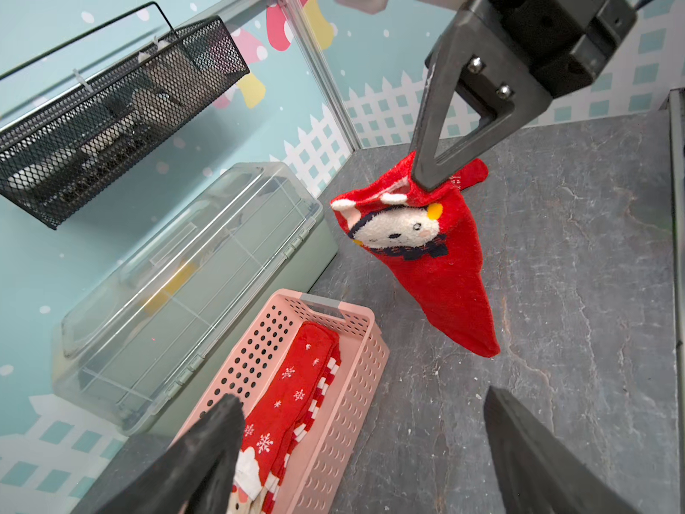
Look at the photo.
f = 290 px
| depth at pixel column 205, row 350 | 17.0 inches. |
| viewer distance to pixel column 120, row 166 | 16.0 inches. |
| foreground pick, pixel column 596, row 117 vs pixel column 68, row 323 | Pixel column 68, row 323. |
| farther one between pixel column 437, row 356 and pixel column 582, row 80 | Pixel column 437, row 356. |
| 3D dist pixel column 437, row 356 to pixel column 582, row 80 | 12.5 inches. |
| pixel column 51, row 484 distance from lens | 20.9 inches. |
